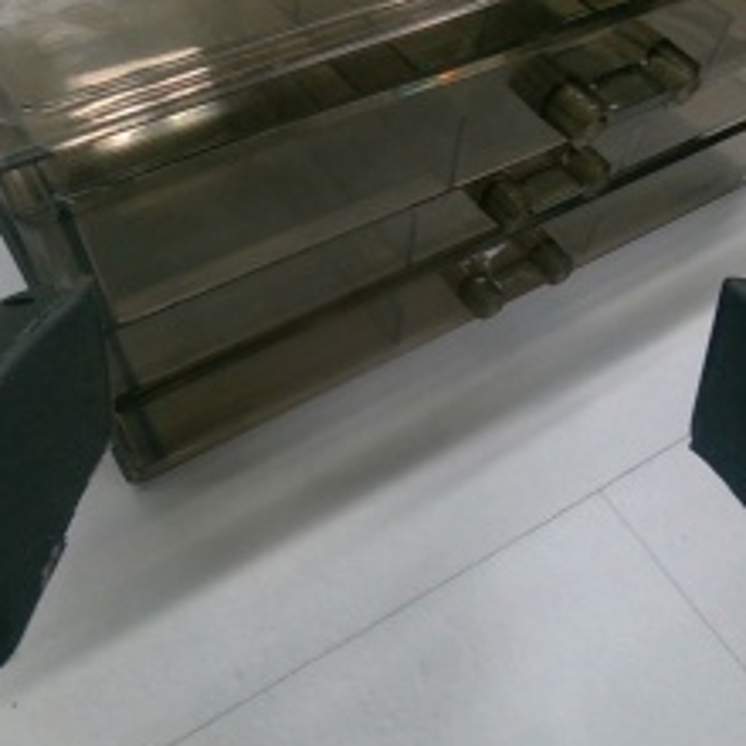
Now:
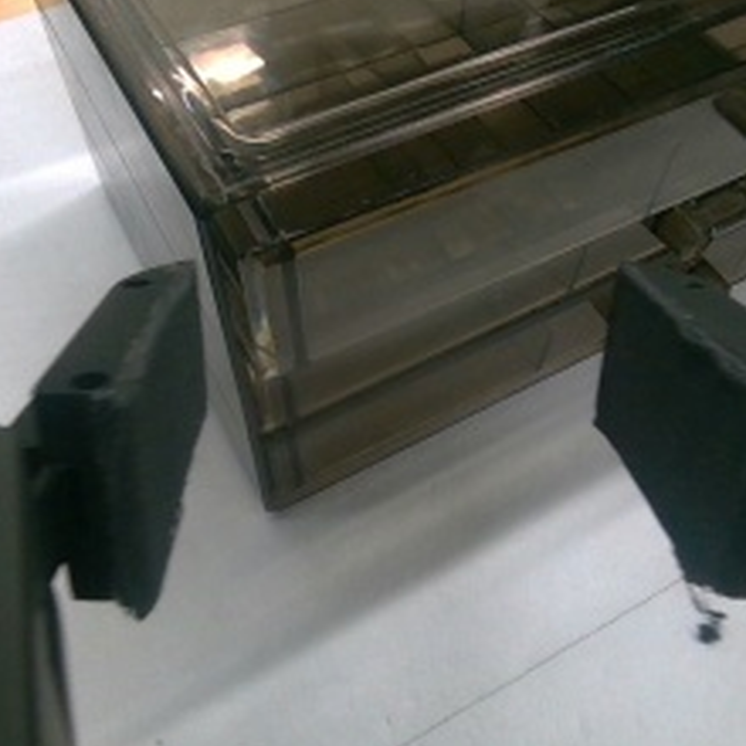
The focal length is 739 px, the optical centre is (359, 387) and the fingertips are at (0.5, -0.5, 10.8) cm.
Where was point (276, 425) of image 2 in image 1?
[118, 396]
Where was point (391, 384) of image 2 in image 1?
[236, 356]
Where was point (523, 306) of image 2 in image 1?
[362, 279]
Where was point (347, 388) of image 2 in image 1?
[186, 359]
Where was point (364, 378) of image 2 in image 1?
[202, 350]
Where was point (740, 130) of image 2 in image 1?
[530, 106]
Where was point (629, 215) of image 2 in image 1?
[433, 185]
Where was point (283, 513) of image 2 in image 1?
[145, 485]
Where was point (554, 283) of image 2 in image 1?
[392, 255]
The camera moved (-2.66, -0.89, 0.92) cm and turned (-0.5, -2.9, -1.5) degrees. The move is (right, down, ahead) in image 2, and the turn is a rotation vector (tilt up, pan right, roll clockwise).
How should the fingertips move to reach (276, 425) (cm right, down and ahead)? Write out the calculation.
Match in image 1: (118, 396)
Lens distortion: small
With the camera's turn undone = (118, 396) rotated by (0.5, 2.9, 1.5) degrees = (159, 384)
Shift in x = 159 − 276 = -117 px
Pixels from centre = 159 − 359 = -200 px
Depth = (focal length × move right − pixels from centre × move ahead) / shift = (739 × (-2.66) − (-200) × 0.92) / (-117) = (-1965.74 − (-184)) / (-117) = -1781.74 / (-117) = 15.2 cm
Right of the camera = (x − centre x) × depth / focal length = (276 − 359) × 15.2 / 739 = -1.7 cm
Down from the camera = (y − centre y) × depth / focal length = (425 − 387) × 15.2 / 739 = 0.8 cm
From the fingertips = (right, down, depth) − fingertips = (-1.7, 0.8, 15.2) − (0.5, -0.5, 10.8) = (-2.2, 1.3, 4.4) cm
Is that point where the fingertips would close? no
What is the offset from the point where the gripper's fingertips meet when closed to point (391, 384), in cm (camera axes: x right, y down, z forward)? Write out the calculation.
Match in image 1: (236, 356)
Lens distortion: small
With the camera's turn undone = (236, 356) rotated by (0.5, 2.9, 1.5) degrees = (275, 347)
Shift in x = 275 − 391 = -116 px
Pixels from centre = 275 − 359 = -84 px
Depth = (focal length × move right − pixels from centre × move ahead) / shift = (739 × (-2.66) − (-84) × 0.92) / (-116) = (-1965.74 − (-77.28)) / (-116) = -1888.46 / (-116) = 16.3 cm
Right of the camera = (x − centre x) × depth / focal length = (391 − 359) × 16.3 / 739 = 0.7 cm
Down from the camera = (y − centre y) × depth / focal length = (384 − 387) × 16.3 / 739 = -0.1 cm
From the fingertips = (right, down, depth) − fingertips = (0.7, -0.1, 16.3) − (0.5, -0.5, 10.8) = (0.2, 0.4, 5.5) cm
Is that point where the fingertips would close? no
